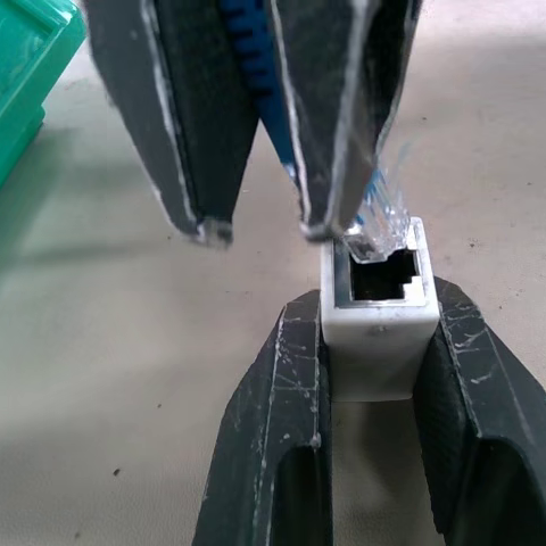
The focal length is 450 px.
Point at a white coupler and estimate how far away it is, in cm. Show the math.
Position in the image: (375, 324)
Edge pixels: (321, 316), (439, 303)
Apparent size = √((439 − 321)² + (316 − 303)²) = 119 px
Actual size ≈ 1.8 cm
Depth = focal length × actual size / apparent size = 450 × 1.8 / 119 = 6.8 cm
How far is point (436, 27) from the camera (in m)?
0.174
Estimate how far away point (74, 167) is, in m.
0.146
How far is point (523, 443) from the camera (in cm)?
5.6
